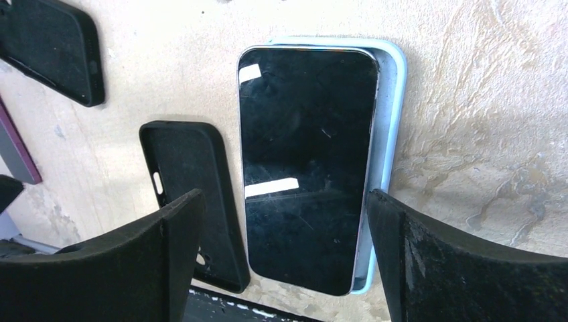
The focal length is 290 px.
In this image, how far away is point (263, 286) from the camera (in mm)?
247

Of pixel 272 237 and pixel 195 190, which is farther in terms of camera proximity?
pixel 272 237

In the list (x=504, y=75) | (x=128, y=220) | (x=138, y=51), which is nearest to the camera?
(x=504, y=75)

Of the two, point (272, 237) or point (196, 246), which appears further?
point (272, 237)

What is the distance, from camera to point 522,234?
13.5cm

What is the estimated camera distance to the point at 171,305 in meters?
0.105

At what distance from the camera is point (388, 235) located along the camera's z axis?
119 mm

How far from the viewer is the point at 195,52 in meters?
0.182

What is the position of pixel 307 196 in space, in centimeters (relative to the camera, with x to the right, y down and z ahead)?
(1.0, 1.7, 16.2)

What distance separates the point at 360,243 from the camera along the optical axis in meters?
0.165

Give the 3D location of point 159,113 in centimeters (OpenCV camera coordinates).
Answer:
(-9.9, -4.0, 22.1)

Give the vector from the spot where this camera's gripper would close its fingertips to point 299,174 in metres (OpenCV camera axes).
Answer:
(0.007, -0.010, 0.010)

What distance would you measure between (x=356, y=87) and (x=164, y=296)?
114mm

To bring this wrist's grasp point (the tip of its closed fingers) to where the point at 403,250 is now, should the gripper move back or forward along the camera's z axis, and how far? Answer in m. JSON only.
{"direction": "back", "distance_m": 0.046}

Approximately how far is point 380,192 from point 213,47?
0.127 m

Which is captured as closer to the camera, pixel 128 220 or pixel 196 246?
pixel 196 246

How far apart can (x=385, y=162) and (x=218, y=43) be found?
0.384 feet

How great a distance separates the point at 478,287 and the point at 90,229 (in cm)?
43.8

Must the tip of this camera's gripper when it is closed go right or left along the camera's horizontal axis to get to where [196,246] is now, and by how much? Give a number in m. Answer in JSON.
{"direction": "left", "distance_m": 0.042}

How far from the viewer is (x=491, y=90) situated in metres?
0.119

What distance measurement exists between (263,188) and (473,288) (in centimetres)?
12.3

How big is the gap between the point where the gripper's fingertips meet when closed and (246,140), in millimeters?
39

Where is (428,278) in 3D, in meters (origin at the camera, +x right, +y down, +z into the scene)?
(0.041, 0.033, 0.086)

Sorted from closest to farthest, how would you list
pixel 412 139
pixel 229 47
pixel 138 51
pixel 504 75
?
pixel 504 75 → pixel 412 139 → pixel 229 47 → pixel 138 51

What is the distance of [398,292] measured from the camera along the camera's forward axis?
0.354 feet

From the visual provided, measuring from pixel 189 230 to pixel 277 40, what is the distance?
0.105 m

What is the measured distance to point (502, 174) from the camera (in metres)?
0.129
